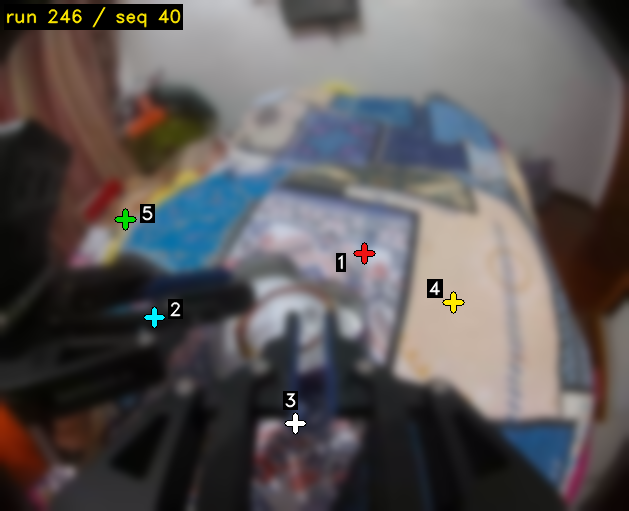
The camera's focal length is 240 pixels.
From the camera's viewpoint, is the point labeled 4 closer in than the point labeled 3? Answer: nope
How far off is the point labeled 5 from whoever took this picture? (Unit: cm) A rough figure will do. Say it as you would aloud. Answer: seventy-one centimetres
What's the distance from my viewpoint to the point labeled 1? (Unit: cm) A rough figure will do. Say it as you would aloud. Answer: twenty-one centimetres
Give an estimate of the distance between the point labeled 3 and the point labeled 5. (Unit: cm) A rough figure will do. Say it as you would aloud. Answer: ninety-two centimetres
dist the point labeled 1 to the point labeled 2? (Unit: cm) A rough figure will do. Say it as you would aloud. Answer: seventeen centimetres
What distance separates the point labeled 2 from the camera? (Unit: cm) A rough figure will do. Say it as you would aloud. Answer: eight centimetres
